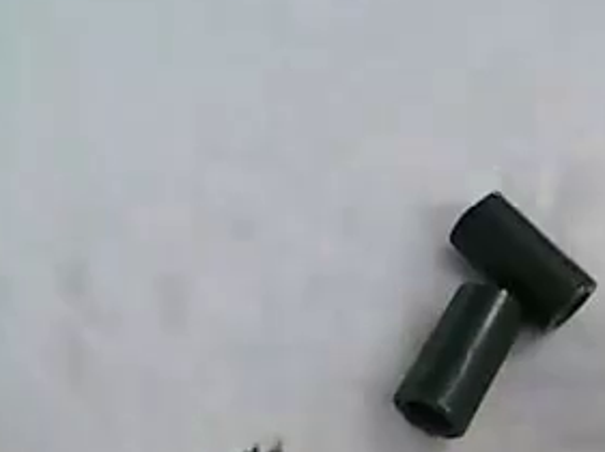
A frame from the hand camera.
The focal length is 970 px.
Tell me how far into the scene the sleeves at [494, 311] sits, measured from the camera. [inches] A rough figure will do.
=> 9 inches
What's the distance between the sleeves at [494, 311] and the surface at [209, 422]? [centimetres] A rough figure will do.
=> 7 centimetres
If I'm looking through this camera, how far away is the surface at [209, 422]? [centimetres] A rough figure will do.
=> 22 centimetres
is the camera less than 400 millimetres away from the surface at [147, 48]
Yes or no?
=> Yes
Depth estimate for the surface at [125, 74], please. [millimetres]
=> 269 millimetres
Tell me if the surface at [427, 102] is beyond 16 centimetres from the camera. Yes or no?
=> Yes
